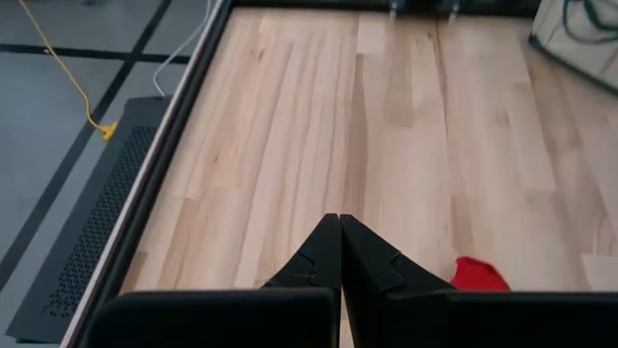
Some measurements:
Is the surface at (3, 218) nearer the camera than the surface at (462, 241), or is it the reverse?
the surface at (462, 241)
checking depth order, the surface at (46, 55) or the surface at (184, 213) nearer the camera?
the surface at (184, 213)
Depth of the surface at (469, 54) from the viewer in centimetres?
about 52.3 cm
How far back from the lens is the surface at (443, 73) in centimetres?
about 50.4 cm
